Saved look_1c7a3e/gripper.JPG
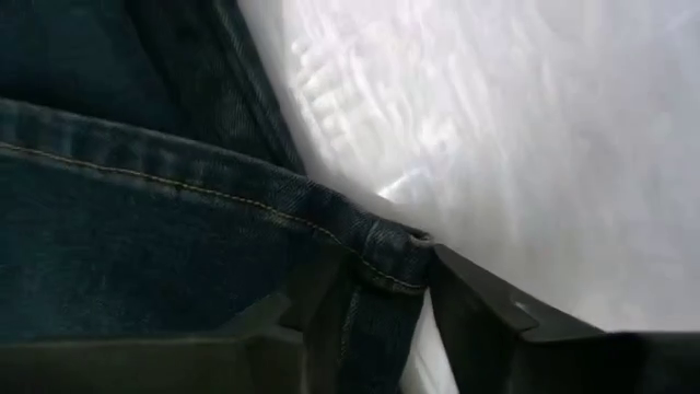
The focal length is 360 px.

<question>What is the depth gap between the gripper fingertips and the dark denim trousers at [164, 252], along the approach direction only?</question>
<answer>0.7 centimetres</answer>
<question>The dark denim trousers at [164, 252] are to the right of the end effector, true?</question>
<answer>no</answer>
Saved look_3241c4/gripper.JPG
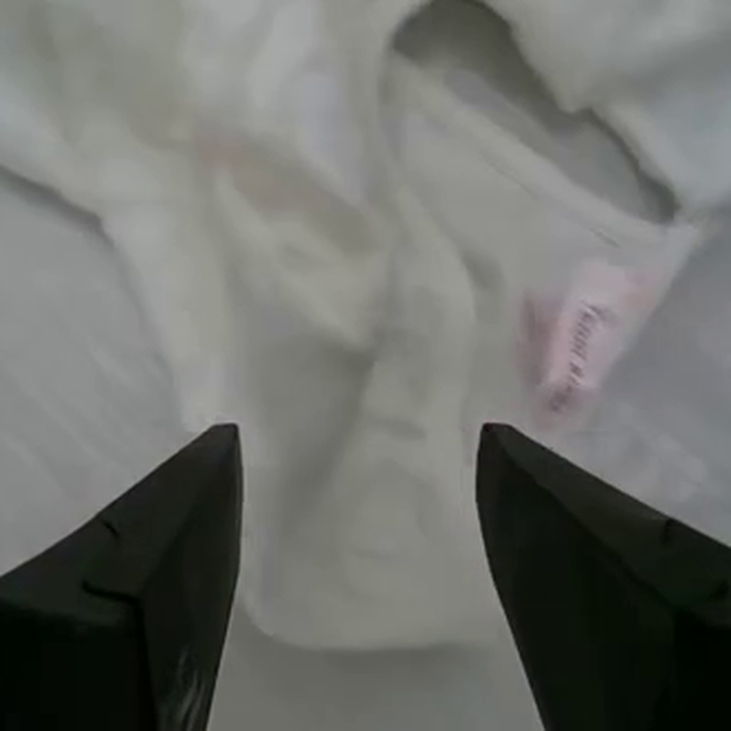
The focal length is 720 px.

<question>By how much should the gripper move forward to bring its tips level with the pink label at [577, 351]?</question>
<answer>6.1 centimetres</answer>
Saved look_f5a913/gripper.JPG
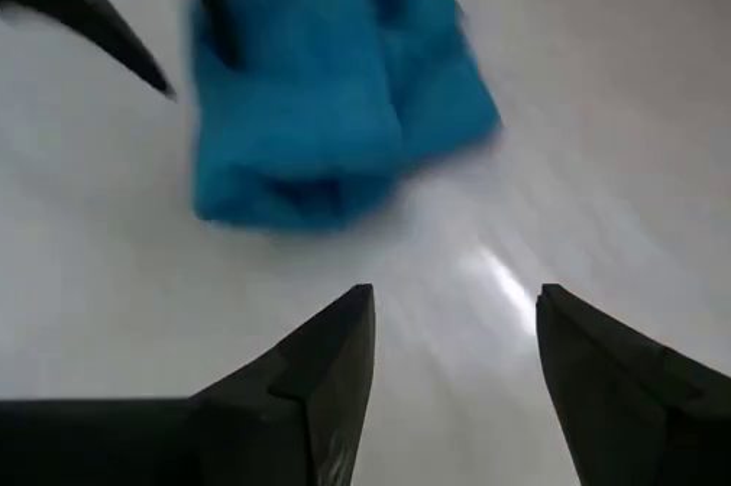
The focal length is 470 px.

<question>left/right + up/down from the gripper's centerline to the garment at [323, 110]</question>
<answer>left 5.3 centimetres; up 2.9 centimetres</answer>
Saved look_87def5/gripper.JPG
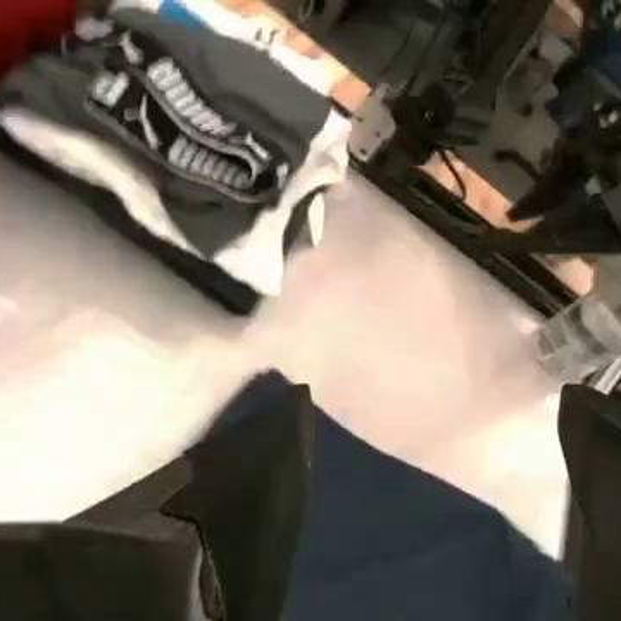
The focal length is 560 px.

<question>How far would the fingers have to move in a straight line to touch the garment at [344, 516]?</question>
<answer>39.1 centimetres</answer>
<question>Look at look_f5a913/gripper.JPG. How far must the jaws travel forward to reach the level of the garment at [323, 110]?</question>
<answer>13.8 centimetres</answer>
